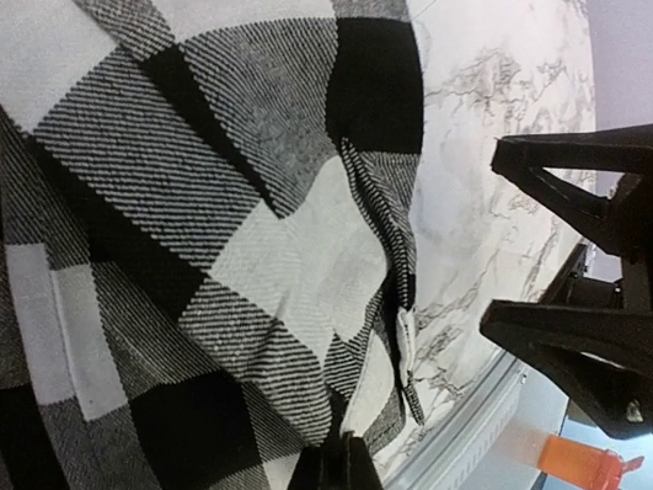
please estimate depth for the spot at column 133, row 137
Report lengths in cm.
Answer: Approx. 6.2 centimetres
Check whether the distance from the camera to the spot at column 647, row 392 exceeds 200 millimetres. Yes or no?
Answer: No
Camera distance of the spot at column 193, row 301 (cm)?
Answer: Approx. 6.5 centimetres
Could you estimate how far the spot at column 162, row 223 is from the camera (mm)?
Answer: Approx. 65 millimetres
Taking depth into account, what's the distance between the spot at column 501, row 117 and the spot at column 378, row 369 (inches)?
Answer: Approx. 8.0 inches
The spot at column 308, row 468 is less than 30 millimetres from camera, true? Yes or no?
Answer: No
